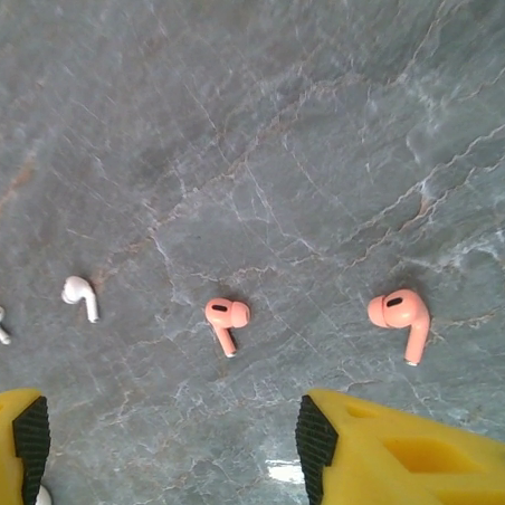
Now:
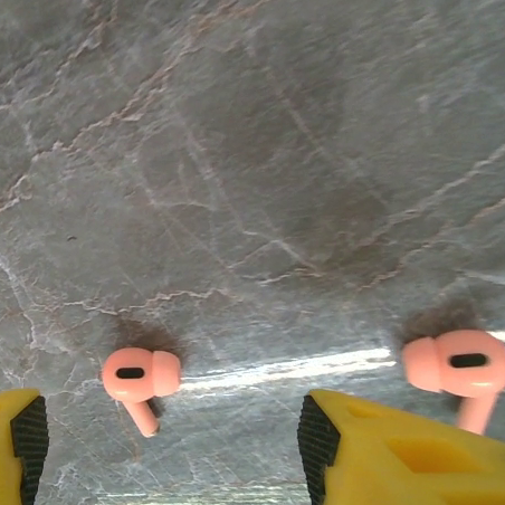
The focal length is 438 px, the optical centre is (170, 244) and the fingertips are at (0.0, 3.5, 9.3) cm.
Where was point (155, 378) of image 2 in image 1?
[233, 314]
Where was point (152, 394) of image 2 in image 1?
[231, 325]
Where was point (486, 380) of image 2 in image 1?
[403, 312]
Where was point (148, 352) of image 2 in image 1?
[231, 301]
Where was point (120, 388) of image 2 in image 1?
[213, 316]
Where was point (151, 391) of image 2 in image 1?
[230, 322]
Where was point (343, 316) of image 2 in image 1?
[338, 284]
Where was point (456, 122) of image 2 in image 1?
[385, 176]
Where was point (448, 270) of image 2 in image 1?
[393, 257]
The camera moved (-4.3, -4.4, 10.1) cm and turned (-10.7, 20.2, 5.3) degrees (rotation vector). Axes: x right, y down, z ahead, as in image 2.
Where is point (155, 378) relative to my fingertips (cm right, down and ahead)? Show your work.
Match in image 1: (233, 314)
Lens distortion: small
Without the rotation = (233, 314) rotated by (10.7, -20.2, -5.3) degrees = (79, 232)
Parallax in y = 232 - 378 = -146 px
Pixels from centre = 232 - 244 = -12 px
Depth = (focal length * move down - pixels from centre * move ahead) / parallax = (438 * (-4.4) - (-12) * 10.1) / (-146) = (-1927.2 - (-121.2)) / (-146) = -1806 / (-146) = 12.4 cm
Right of the camera = (x - centre x) * depth / focal length = (155 - 170) * 12.4 / 438 = -0.4 cm
Down from the camera = (y - centre y) * depth / focal length = (378 - 244) * 12.4 / 438 = 3.8 cm
Offset = (right, down, depth) - fingertips = (-0.4, 3.8, 12.4) - (0.0, 3.5, 9.3) = (-0.4, 0.3, 3.1) cm
Between the fingers? no
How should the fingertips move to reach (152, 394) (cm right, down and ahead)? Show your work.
Match in image 1: (231, 325)
Lens distortion: small
Without the rotation = (231, 325) rotated by (10.7, -20.2, -5.3) degrees = (78, 243)
Parallax in y = 243 - 394 = -151 px
Pixels from centre = 243 - 244 = -1 px
Depth = (focal length * move down - pixels from centre * move ahead) / parallax = (438 * (-4.4) - (-1) * 10.1) / (-151) = (-1927.2 - (-10.1)) / (-151) = -1917.1 / (-151) = 12.7 cm
Right of the camera = (x - centre x) * depth / focal length = (152 - 170) * 12.7 / 438 = -0.5 cm
Down from the camera = (y - centre y) * depth / focal length = (394 - 244) * 12.7 / 438 = 4.3 cm
Offset = (right, down, depth) - fingertips = (-0.5, 4.3, 12.7) - (0.0, 3.5, 9.3) = (-0.5, 0.8, 3.4) cm
Between the fingers? no
